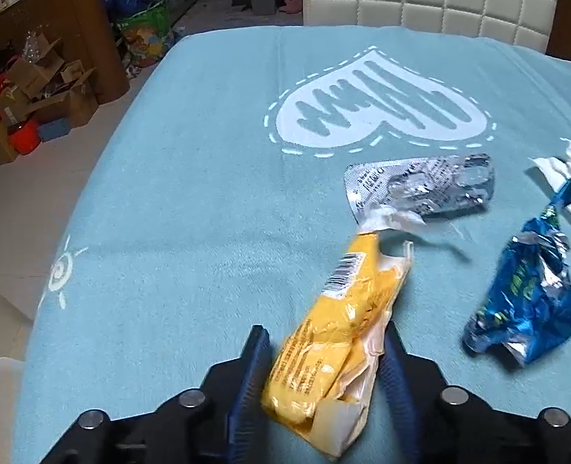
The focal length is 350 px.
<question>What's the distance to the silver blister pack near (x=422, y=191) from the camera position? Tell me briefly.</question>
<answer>Measured from the camera, the silver blister pack near (x=422, y=191) is 15.0 cm away.</answer>
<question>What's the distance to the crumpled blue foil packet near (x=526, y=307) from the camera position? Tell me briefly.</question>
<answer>Measured from the camera, the crumpled blue foil packet near (x=526, y=307) is 10.7 cm away.</answer>
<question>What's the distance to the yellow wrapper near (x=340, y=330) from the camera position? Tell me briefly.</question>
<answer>Measured from the camera, the yellow wrapper near (x=340, y=330) is 11.1 cm away.</answer>
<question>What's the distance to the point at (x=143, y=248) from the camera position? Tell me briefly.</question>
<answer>Measured from the camera, the point at (x=143, y=248) is 17.1 cm away.</answer>
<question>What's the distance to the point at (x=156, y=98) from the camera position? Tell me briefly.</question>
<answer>Measured from the camera, the point at (x=156, y=98) is 26.4 cm away.</answer>
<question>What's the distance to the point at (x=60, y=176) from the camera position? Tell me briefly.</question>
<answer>Measured from the camera, the point at (x=60, y=176) is 145.1 cm away.</answer>
